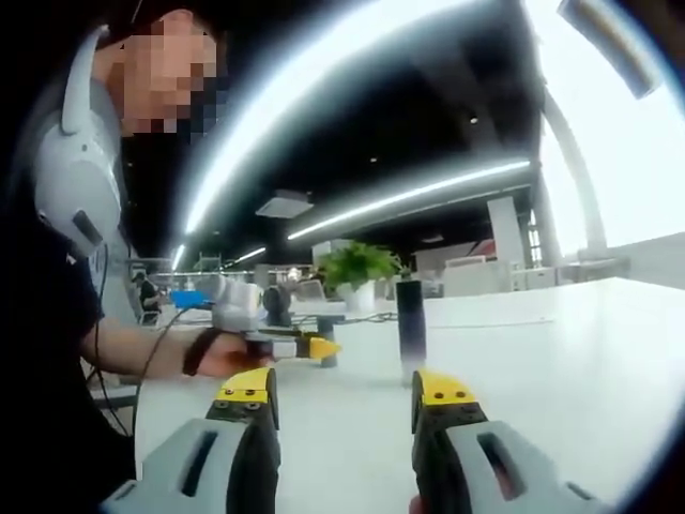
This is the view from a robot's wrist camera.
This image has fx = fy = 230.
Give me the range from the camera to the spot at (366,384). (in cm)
It's about 24.6 centimetres away.
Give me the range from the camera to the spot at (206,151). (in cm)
It's about 214.2 centimetres away.
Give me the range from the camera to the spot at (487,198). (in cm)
It's about 434.5 centimetres away.
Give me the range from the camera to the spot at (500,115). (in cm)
It's about 194.2 centimetres away.
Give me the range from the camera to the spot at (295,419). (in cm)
It's about 17.1 centimetres away.
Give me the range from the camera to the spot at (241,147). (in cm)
It's about 225.0 centimetres away.
